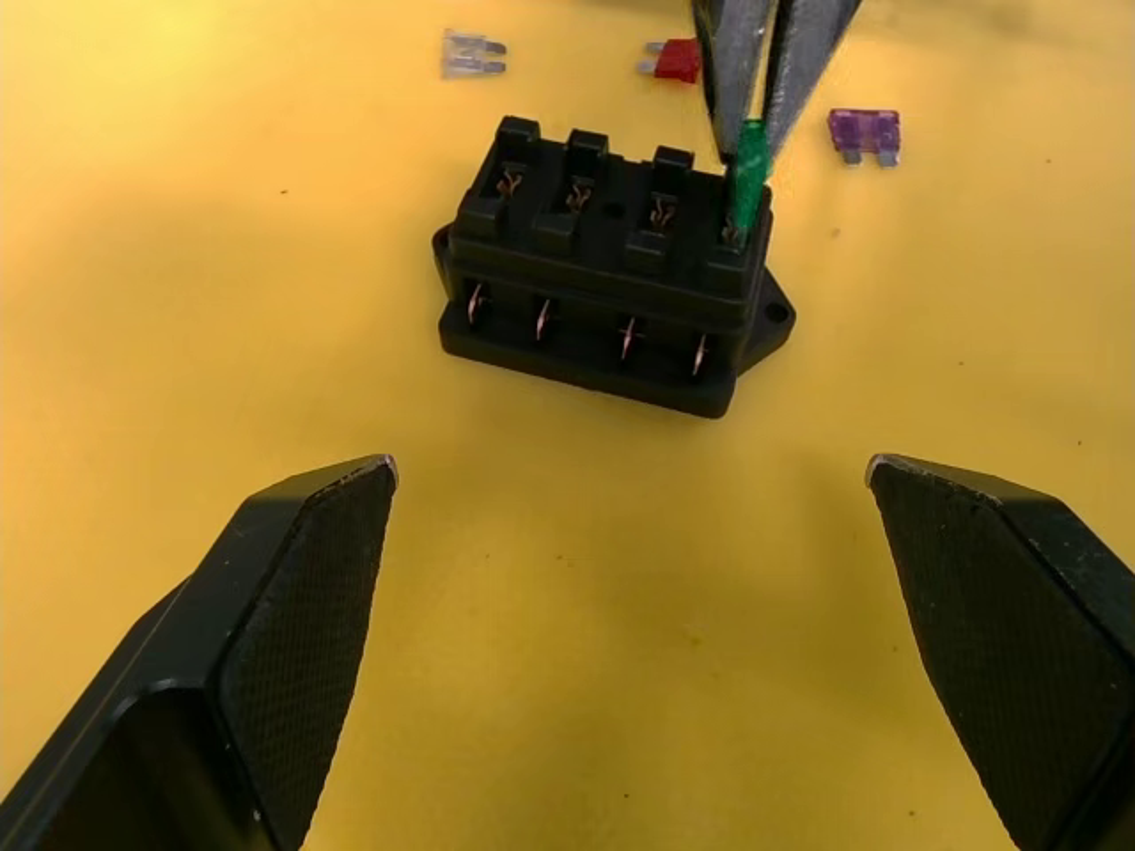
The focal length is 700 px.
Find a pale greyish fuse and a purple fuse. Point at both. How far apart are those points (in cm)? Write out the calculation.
Pale greyish fuse: pixel (474, 54), depth ≈ 21.3 cm
Purple fuse: pixel (862, 128), depth ≈ 19.4 cm
Difference in the image plane ≈ 11.5 cm
Depth difference = 21.3 − 19.4 = 1.9 cm
Total distance = √(difference in the image plane² + depth difference²) = √(11.5² + 1.9²) = 11.7 cm
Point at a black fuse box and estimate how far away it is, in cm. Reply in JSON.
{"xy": [612, 293], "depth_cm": 13.9}
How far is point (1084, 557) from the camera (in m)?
0.07
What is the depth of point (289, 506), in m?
0.07
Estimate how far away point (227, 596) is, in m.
0.06
